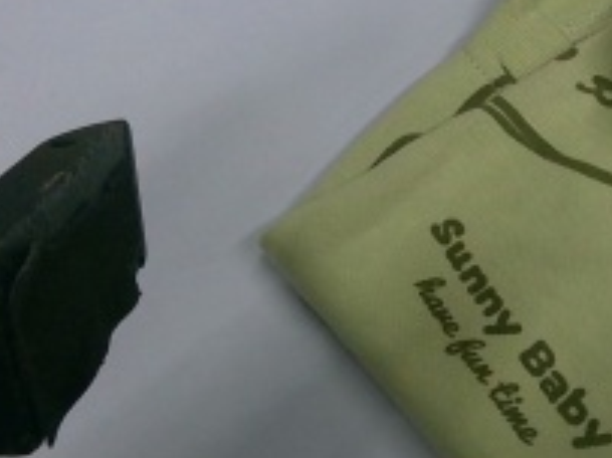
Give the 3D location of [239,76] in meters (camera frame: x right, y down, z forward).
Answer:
(-0.015, -0.036, 0.155)

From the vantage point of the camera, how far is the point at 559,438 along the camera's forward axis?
11.5 centimetres

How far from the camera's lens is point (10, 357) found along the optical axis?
7.1cm

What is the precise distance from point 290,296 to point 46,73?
0.263 ft

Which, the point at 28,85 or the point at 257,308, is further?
the point at 28,85

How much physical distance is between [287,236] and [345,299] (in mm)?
17

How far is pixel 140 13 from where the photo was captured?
0.163 meters

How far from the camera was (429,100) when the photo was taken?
5.73 inches

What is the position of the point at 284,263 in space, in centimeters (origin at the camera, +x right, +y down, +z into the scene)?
(-0.4, 0.7, 13.3)

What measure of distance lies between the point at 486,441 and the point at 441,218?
4.3cm

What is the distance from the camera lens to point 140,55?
15.8 cm

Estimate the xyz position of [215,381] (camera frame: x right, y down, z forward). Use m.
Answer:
(-0.017, 0.030, 0.132)

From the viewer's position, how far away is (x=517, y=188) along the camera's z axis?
133mm

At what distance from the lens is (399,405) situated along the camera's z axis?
0.409 ft

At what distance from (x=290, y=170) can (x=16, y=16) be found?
3.17 inches

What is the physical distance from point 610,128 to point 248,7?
0.298 feet

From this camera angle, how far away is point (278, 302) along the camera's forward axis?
13.7 centimetres

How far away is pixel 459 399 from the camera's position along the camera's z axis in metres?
0.119

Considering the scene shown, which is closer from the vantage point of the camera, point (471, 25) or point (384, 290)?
point (384, 290)

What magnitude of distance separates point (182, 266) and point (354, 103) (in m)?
0.054
